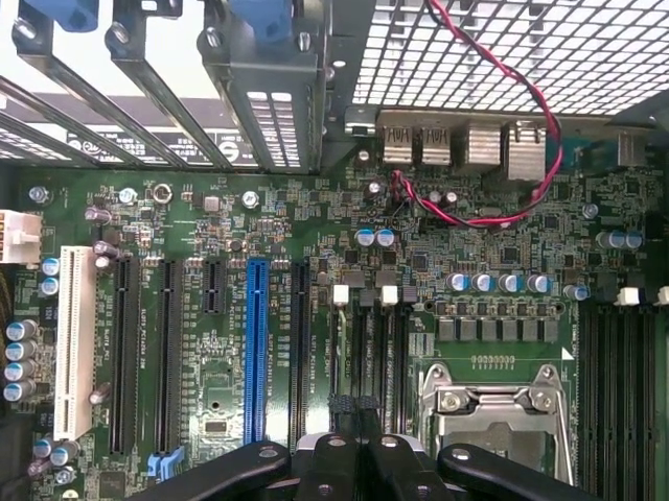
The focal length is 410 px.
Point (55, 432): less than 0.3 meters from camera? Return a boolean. true
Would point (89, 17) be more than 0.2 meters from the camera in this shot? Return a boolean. false
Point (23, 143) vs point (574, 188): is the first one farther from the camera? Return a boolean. false
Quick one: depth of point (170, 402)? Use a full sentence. Along the camera's viewing axis, point (170, 402) is 0.193 meters out.
